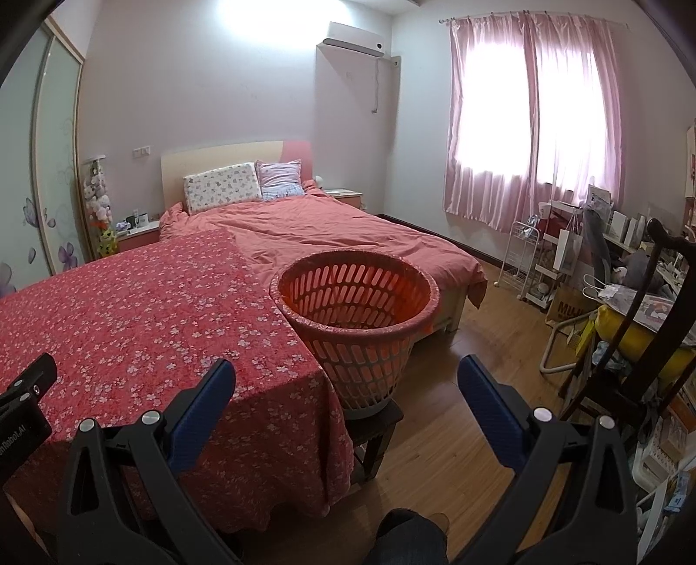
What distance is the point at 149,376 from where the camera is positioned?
0.208 m

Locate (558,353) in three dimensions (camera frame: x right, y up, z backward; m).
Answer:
(1.218, -0.416, -1.167)

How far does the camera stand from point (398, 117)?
2750mm

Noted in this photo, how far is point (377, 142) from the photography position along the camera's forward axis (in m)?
2.914

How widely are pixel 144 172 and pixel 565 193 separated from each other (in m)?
3.453

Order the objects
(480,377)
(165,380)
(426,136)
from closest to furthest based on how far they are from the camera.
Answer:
(480,377) < (165,380) < (426,136)

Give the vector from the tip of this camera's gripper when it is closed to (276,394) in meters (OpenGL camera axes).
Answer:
(-0.067, -0.066, -0.095)

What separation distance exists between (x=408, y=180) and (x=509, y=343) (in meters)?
2.256

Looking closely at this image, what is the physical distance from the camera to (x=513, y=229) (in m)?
1.943

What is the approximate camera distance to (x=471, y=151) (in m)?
2.128

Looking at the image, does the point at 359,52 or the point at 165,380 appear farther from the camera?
the point at 359,52

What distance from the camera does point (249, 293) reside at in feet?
1.200

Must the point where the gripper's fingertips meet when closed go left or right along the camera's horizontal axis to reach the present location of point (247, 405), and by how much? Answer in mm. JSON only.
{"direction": "left", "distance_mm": 92}

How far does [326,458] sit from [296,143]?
103.66 inches

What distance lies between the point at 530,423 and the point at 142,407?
28.3 centimetres

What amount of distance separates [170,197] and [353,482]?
233.1 cm

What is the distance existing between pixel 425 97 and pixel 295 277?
293.1 centimetres

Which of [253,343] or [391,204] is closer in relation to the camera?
[253,343]

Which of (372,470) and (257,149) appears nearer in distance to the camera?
(372,470)

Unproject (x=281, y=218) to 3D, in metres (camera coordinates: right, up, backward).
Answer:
(-0.449, 0.426, -1.704)

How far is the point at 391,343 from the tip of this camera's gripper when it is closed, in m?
0.208

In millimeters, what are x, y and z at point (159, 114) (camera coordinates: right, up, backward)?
(-1620, 1434, -1505)

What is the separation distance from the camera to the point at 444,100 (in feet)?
7.179

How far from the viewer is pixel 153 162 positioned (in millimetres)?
1667

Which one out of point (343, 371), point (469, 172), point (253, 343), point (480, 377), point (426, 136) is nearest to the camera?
point (480, 377)

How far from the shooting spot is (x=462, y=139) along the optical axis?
2165 mm

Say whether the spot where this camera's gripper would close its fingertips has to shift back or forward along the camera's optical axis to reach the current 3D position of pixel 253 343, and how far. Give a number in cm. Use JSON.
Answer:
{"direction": "forward", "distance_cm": 14.3}
